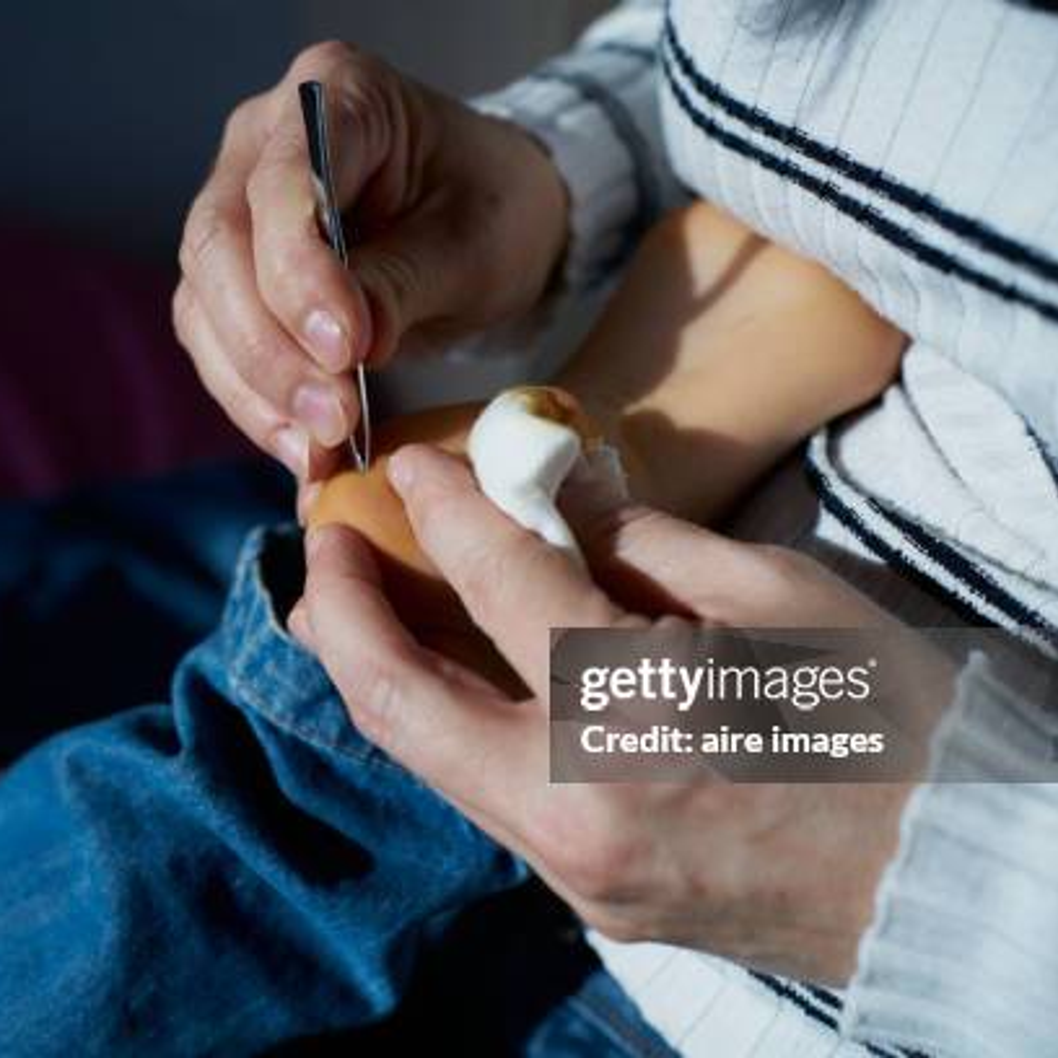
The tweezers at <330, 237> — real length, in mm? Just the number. 90
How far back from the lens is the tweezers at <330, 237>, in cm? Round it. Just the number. 46
